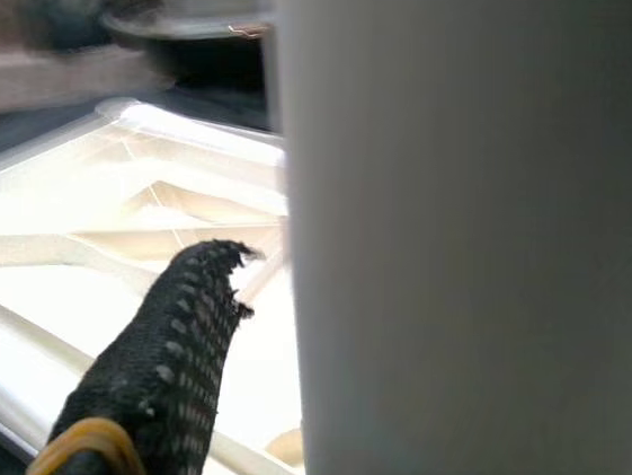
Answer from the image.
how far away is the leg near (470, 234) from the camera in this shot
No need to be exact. 53 millimeters.
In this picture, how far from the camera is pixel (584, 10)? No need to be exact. 43 millimeters.
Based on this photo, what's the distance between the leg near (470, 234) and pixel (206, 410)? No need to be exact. 46 millimeters.
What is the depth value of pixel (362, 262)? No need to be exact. 58 millimeters.
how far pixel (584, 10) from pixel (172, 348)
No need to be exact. 63 millimeters.
